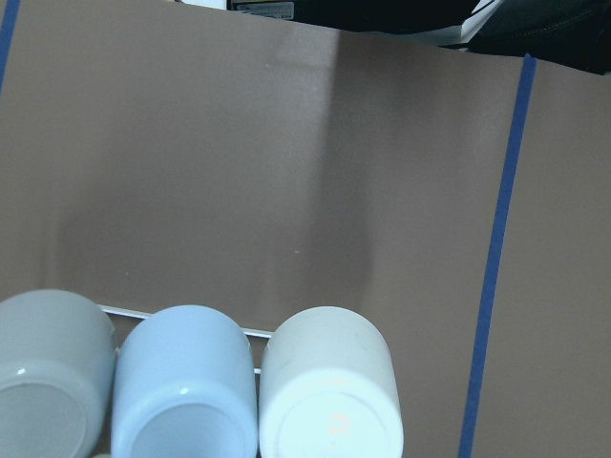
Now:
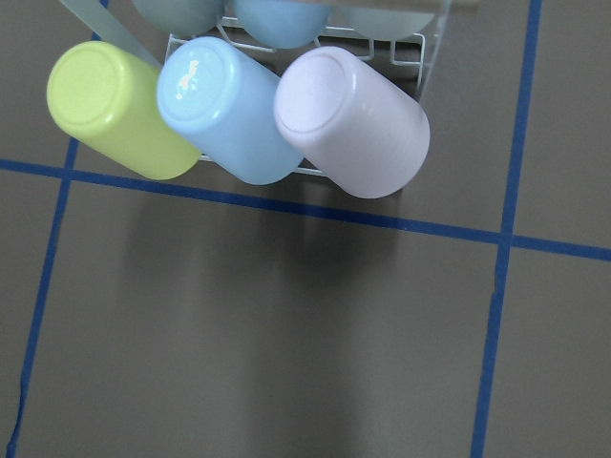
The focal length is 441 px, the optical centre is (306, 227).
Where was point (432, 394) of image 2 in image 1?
out of view
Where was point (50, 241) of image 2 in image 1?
out of view
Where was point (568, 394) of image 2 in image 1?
out of view
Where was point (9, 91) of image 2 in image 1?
out of view
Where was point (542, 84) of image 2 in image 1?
[488, 401]
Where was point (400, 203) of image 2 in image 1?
out of view
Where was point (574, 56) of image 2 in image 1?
[522, 369]
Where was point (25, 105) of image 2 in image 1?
out of view
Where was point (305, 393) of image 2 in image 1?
out of view
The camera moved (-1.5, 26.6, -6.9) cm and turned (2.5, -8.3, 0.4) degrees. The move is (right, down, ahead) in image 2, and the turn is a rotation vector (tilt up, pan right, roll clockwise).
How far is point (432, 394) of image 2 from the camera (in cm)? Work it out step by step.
In image 1: out of view, so can't triangulate
Depth ~ 36.2 cm
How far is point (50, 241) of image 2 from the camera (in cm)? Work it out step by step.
In image 1: out of view, so can't triangulate
Depth ~ 41.4 cm
